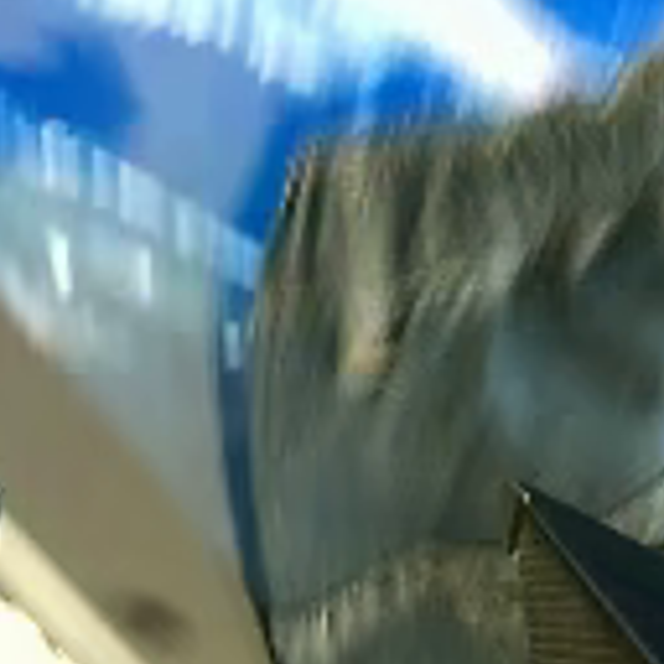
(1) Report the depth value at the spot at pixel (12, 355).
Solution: Roughly 322 mm from the viewpoint.
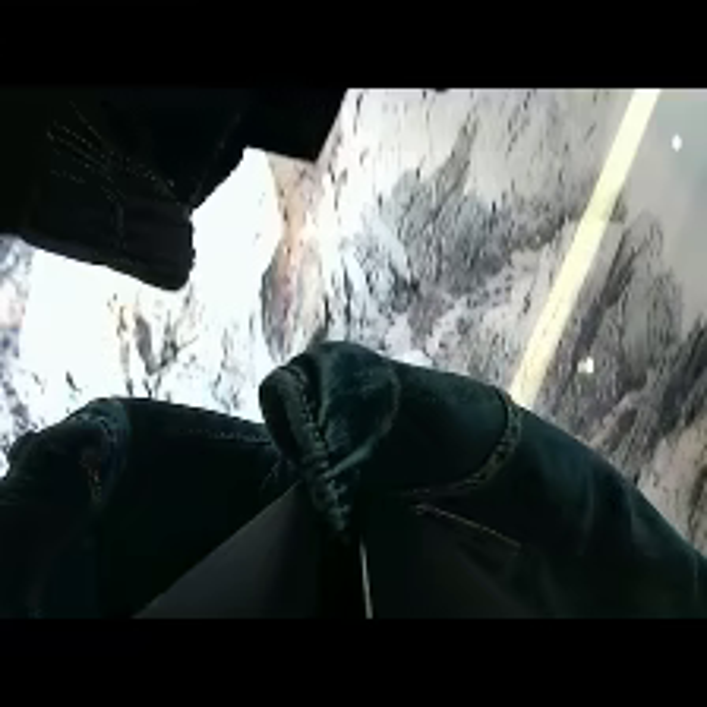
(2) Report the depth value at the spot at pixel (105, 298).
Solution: Roughly 329 mm from the viewpoint.
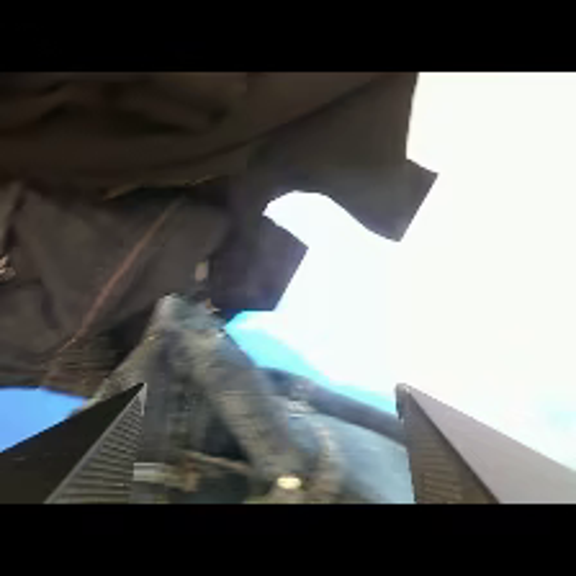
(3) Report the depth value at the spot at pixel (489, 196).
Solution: Roughly 481 mm from the viewpoint.
